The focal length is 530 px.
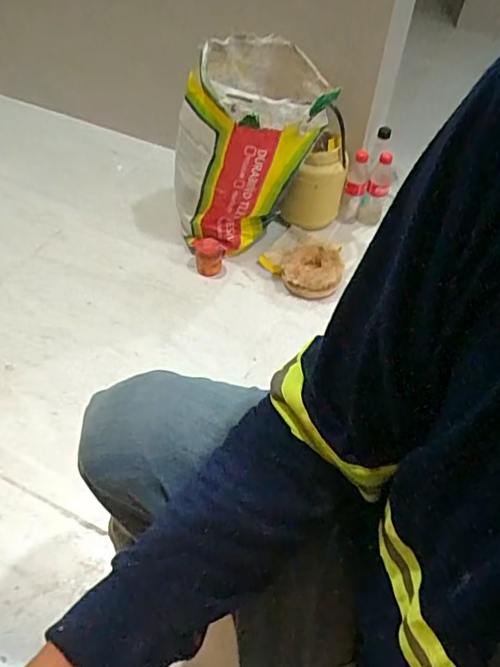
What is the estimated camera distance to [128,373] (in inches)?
41.69

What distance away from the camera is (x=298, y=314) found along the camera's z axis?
3.853 feet

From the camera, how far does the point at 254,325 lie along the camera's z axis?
1.15 meters

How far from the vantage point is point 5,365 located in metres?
1.05

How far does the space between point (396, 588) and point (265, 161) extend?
87.1 cm

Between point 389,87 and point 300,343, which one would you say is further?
point 389,87

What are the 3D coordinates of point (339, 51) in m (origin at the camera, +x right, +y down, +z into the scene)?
(0.178, -0.562, 1.058)

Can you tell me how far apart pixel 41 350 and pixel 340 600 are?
85.1 centimetres

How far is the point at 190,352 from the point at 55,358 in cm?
27.3

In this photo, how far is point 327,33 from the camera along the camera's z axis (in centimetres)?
100.5

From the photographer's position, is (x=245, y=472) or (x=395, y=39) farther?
(x=395, y=39)

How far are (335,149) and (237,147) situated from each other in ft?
0.95

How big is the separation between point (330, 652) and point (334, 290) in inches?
33.51

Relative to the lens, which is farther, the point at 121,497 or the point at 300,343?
the point at 300,343

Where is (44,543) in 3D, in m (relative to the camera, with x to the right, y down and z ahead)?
(-0.325, 0.332, 0.839)

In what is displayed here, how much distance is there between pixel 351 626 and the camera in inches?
16.70

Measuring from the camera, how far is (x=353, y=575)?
0.42m

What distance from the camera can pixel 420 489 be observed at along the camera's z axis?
0.31 m

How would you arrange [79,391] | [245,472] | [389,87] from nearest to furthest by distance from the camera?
[245,472]
[79,391]
[389,87]

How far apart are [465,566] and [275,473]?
0.414ft

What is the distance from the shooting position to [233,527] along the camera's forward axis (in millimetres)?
347

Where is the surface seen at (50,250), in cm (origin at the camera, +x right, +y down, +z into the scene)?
(-47.3, -19.7, 126.1)

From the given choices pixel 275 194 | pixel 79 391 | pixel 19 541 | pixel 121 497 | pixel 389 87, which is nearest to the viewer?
pixel 121 497
